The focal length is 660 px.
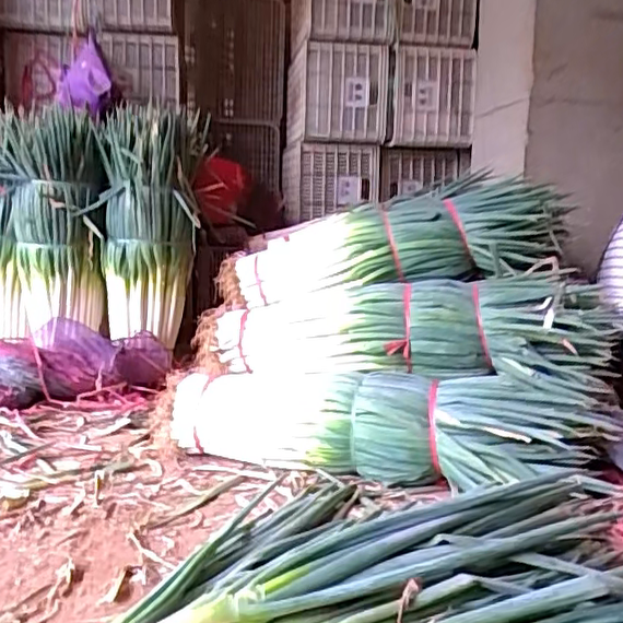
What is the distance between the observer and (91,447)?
1578 millimetres

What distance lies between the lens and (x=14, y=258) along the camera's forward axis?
247.1 centimetres

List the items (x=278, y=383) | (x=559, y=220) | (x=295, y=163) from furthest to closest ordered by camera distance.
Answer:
1. (x=295, y=163)
2. (x=559, y=220)
3. (x=278, y=383)

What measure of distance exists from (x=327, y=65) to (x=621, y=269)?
123.1cm

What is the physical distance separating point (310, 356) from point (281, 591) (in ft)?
2.690

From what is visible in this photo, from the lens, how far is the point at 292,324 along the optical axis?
152.5 cm

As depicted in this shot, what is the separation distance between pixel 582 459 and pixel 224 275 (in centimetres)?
105.7

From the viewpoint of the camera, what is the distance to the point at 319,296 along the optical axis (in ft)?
5.710

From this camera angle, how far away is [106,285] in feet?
8.416

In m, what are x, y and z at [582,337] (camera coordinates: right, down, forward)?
(0.529, 0.050, 1.298)

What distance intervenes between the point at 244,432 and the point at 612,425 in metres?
0.752

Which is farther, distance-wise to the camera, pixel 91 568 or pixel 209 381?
pixel 209 381

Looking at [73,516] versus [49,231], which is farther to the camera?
[49,231]

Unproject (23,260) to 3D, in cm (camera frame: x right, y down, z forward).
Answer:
(-106.5, -18.8, 245.7)

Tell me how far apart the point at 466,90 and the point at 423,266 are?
113.4cm

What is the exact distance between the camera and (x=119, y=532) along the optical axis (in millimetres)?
1154

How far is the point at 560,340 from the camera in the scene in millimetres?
1309

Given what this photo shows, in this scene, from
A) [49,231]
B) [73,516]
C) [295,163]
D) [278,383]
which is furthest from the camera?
[295,163]

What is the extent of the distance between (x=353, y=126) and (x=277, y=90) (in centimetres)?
42.9

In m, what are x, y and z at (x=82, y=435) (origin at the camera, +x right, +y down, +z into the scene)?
(-0.568, 0.308, 1.647)

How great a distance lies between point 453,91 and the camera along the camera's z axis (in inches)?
98.67

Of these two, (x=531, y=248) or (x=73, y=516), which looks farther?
(x=531, y=248)

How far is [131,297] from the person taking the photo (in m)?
2.546
